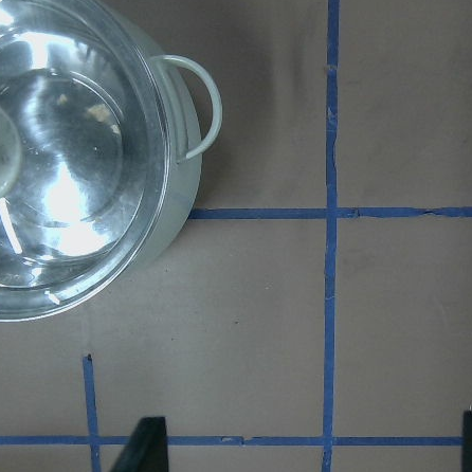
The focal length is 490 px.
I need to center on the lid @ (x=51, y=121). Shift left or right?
left
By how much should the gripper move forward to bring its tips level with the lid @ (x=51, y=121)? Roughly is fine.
24 centimetres
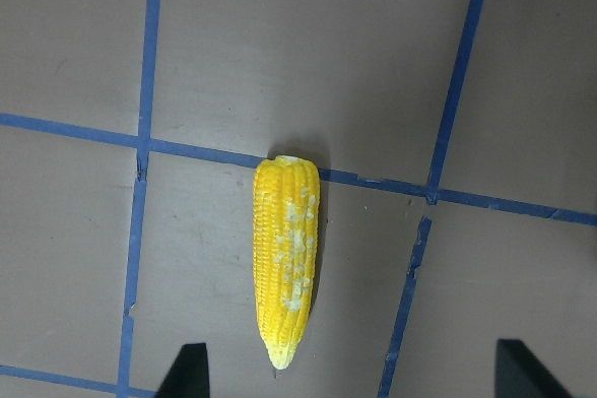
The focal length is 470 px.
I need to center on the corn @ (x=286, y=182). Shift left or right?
left
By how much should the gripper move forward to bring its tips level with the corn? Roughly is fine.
18 centimetres
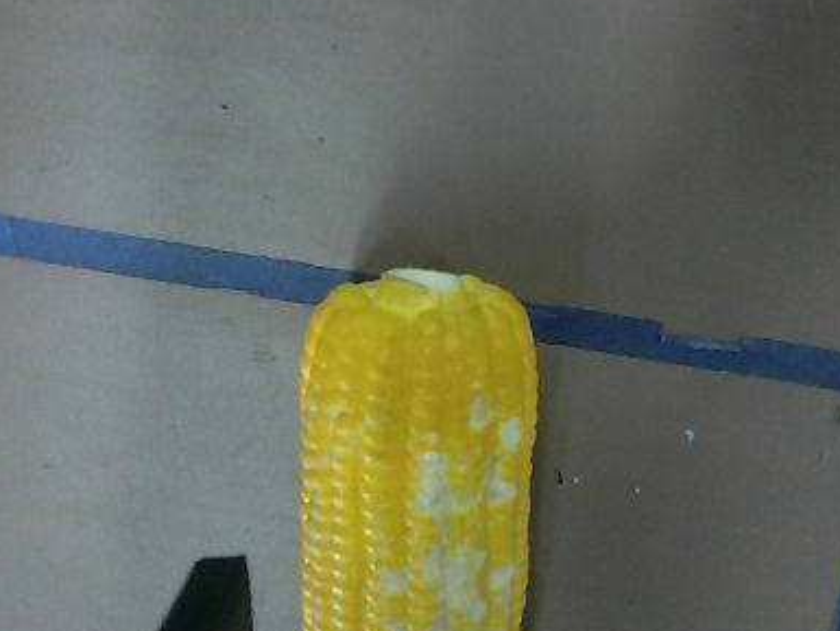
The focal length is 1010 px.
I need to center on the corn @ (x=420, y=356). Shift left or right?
left
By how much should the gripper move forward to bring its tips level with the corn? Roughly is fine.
4 centimetres
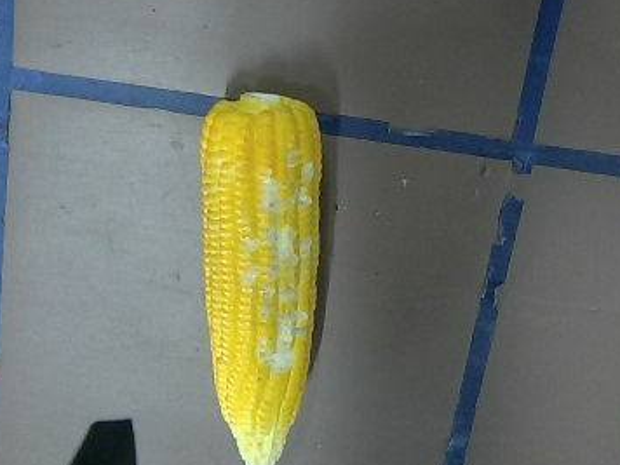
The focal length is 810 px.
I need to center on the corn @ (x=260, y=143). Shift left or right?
left
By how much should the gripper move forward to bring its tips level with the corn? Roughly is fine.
17 centimetres
